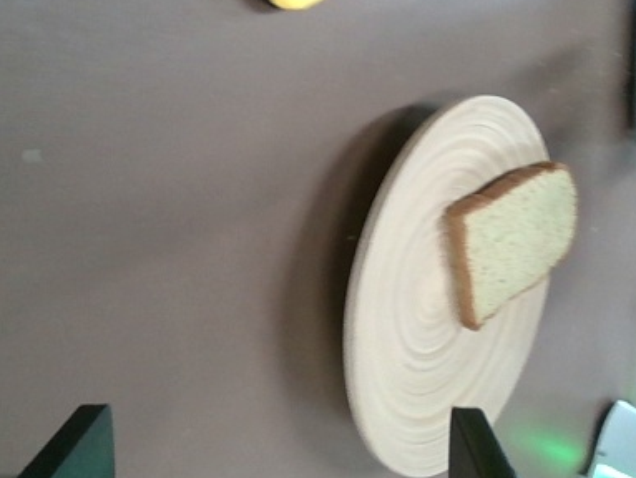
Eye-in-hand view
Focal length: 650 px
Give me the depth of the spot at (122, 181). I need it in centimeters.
31.4 centimeters
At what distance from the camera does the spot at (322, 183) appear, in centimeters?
42.3 centimeters
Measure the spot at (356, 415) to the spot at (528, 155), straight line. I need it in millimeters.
277 millimeters
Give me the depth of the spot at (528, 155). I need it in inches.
21.9 inches
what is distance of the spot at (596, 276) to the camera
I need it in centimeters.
86.2 centimeters
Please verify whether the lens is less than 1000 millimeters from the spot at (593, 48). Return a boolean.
true
